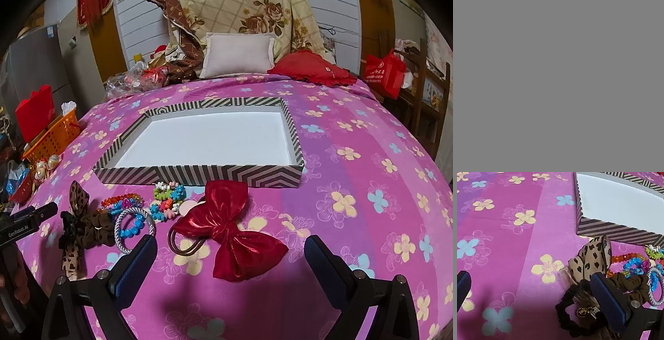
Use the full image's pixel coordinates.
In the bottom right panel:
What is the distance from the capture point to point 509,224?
212mm

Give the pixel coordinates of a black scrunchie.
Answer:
(579, 317)

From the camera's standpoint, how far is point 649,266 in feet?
0.64

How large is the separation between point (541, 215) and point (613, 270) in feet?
0.47

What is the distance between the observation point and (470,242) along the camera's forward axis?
0.18m

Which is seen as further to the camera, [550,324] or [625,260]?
[625,260]

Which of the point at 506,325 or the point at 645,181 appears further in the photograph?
the point at 645,181

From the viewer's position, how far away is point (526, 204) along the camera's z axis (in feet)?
0.80

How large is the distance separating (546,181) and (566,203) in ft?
0.30

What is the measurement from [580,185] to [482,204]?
22.1cm

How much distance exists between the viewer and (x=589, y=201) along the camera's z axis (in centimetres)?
27.5

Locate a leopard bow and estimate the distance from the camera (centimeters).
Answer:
(593, 259), 15.2 centimeters

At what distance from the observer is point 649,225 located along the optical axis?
0.27m

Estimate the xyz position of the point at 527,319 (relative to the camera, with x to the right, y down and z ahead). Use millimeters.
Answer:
(-33, 71, 145)

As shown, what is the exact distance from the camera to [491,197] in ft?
0.80

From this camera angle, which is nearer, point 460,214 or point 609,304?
point 609,304

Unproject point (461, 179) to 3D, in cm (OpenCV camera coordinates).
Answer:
(-25.0, -19.5, 26.7)

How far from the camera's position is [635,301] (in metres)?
0.08

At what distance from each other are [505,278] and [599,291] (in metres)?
0.12
